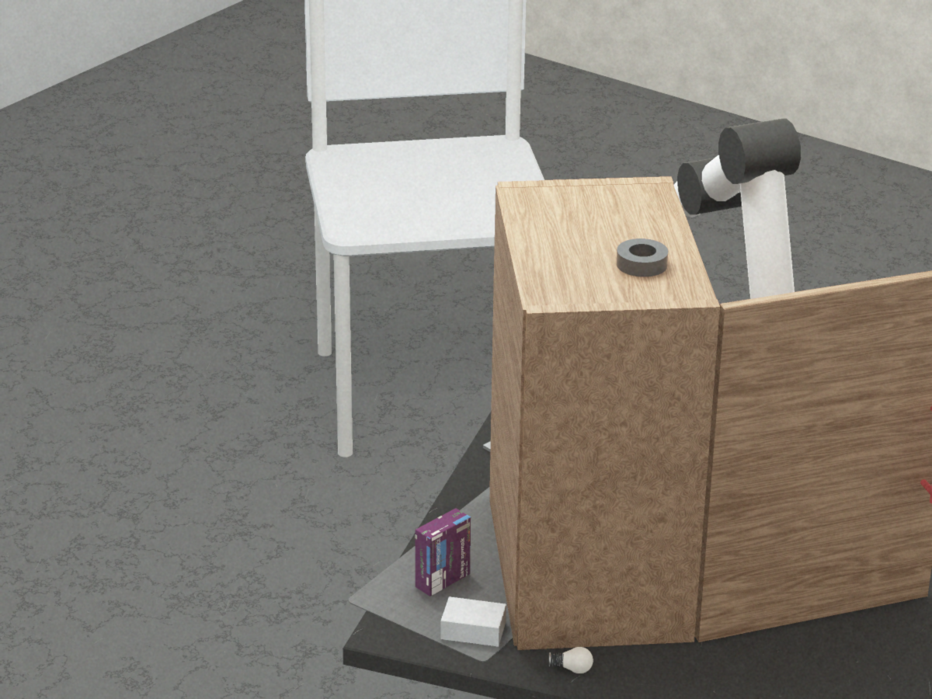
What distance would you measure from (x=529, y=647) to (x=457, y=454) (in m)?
1.546

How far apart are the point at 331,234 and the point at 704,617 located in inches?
59.86

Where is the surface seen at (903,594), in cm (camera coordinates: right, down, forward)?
(55.2, 30.9, 284.7)

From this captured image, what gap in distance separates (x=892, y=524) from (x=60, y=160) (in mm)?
3078

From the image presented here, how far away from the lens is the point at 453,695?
12.067 ft

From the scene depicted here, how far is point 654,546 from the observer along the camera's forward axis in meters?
2.702

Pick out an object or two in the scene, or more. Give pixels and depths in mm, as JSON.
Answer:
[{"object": "box", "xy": [443, 551], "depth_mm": 2838}]

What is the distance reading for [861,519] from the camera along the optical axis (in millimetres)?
2761

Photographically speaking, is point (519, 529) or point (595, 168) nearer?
point (519, 529)

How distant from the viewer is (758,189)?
9.506 ft

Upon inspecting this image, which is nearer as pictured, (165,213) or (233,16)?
(165,213)

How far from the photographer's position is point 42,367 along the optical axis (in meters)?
4.559

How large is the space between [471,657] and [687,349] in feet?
1.588

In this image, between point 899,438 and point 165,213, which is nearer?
point 899,438

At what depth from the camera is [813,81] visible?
215.88 inches

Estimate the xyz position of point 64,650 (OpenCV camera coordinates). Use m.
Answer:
(-0.670, 0.502, 3.769)

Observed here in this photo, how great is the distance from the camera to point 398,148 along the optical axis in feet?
14.414

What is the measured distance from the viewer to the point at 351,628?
3.828 m
